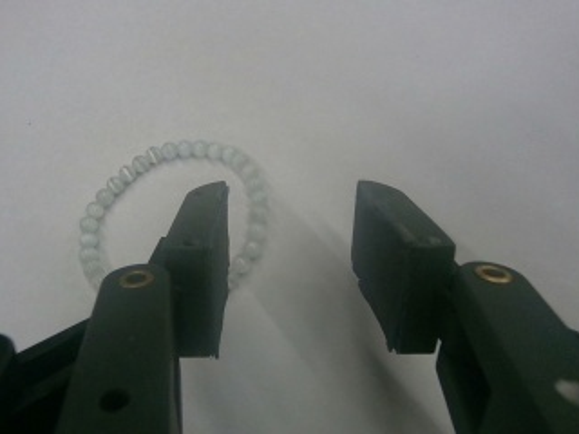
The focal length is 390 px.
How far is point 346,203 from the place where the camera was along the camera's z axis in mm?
125

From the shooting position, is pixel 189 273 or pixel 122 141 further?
pixel 122 141

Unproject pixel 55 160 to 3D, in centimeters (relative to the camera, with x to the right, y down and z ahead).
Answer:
(-8.7, -2.1, 14.1)

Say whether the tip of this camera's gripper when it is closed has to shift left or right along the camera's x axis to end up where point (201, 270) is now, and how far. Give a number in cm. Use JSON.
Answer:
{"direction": "left", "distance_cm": 1.7}

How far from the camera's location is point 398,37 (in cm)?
16.1

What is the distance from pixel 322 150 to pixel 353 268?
4.4 cm

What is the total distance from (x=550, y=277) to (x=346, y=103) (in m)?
0.084

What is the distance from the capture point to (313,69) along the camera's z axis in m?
0.155

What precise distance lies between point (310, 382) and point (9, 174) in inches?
5.08

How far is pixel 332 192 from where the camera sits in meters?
0.128

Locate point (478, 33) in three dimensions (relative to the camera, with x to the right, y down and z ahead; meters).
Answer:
(0.074, -0.072, 0.158)

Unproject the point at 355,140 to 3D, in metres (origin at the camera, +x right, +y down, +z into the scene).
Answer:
(0.022, -0.027, 0.137)

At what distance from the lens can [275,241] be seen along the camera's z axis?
0.395 ft

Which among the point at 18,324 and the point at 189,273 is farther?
the point at 18,324

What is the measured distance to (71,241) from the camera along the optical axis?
0.405ft

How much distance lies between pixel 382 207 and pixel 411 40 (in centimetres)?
10.4

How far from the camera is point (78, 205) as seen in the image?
0.130 meters

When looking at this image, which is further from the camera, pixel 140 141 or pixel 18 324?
pixel 140 141

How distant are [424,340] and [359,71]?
11.0cm

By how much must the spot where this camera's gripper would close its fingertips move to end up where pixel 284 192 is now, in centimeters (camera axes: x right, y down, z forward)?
(-0.3, -1.4, 1.6)

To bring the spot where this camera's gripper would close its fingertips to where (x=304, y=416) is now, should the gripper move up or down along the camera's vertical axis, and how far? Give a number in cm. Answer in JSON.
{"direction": "down", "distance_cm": 4.3}

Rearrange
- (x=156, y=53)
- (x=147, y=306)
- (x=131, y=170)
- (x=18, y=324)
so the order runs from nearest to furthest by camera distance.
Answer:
(x=147, y=306)
(x=18, y=324)
(x=131, y=170)
(x=156, y=53)

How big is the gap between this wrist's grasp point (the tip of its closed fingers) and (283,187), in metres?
0.024

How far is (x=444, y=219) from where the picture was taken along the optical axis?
0.121 m

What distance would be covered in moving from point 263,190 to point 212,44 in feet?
0.260

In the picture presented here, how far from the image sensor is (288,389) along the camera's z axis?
0.100m

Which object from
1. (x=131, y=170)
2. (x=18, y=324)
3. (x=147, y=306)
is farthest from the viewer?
(x=131, y=170)
